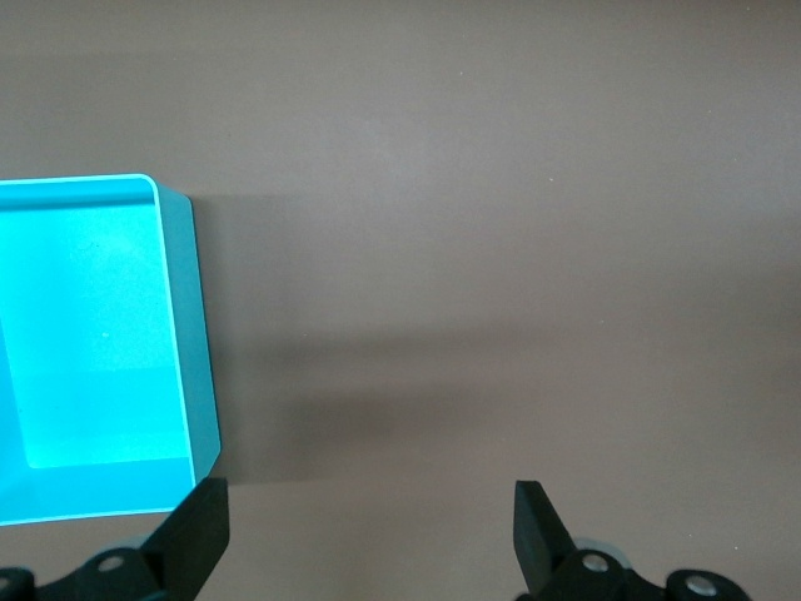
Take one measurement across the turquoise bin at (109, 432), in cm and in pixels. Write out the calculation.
True size ≈ 31.0 cm
Edge pixels: (96, 177), (111, 513)
Size in the image = √((111 − 96)² + (513 − 177)²) = 336 px
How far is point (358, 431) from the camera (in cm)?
56.4
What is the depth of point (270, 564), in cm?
58.6
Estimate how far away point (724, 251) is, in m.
0.549
